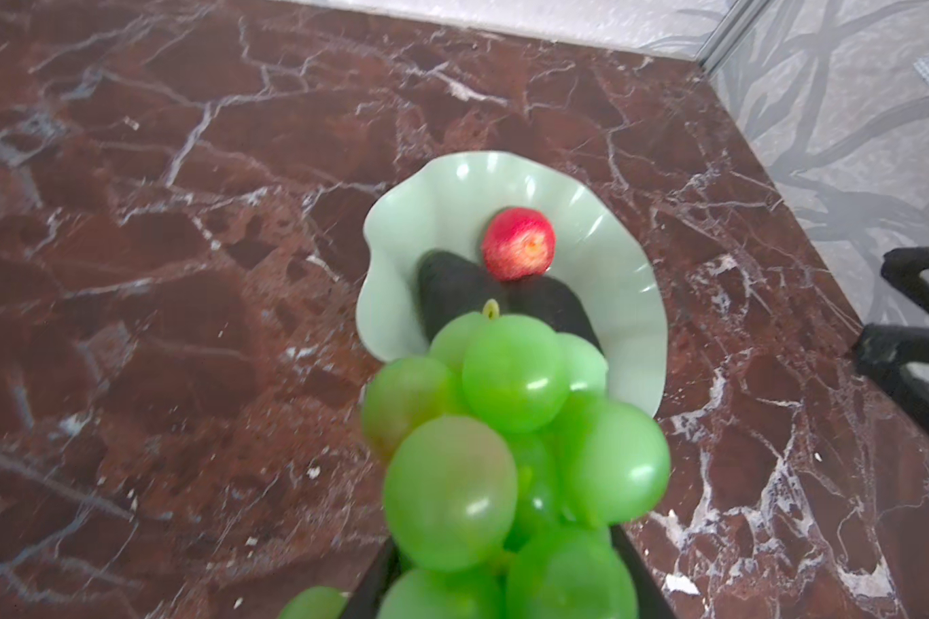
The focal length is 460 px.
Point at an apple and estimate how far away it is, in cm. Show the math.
Position in the image: (518, 246)
Edges: (482, 250), (554, 234)
Apparent span = √((554 - 482)² + (250 - 234)²) = 74 px
Physical span ≈ 5.7 cm
Distance from the camera = focal length × physical span / apparent span = 460 × 5.7 / 74 = 35.4 cm
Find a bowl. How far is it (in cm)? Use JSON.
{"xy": [436, 213], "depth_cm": 34.3}
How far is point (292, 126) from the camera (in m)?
0.384
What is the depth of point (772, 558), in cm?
36.0
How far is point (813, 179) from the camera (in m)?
0.665
